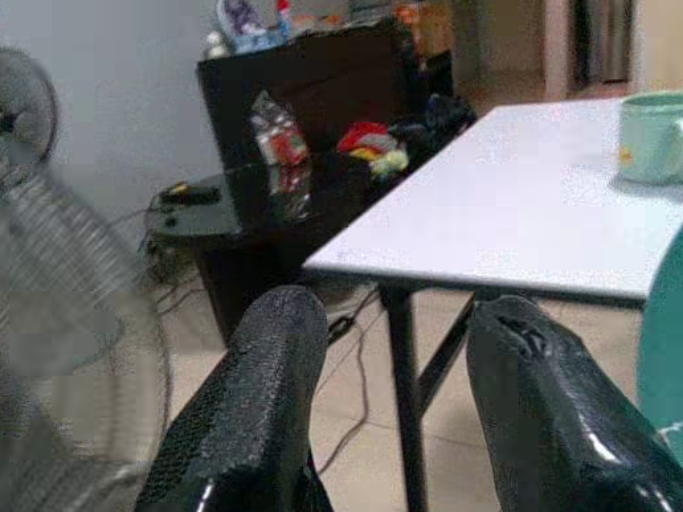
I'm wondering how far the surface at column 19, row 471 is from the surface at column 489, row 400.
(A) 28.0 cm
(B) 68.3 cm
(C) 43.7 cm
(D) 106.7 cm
C
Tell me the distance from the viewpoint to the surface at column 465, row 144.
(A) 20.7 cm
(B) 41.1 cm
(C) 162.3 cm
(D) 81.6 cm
D
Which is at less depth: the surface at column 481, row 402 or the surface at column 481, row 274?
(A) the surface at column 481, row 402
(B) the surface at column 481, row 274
A
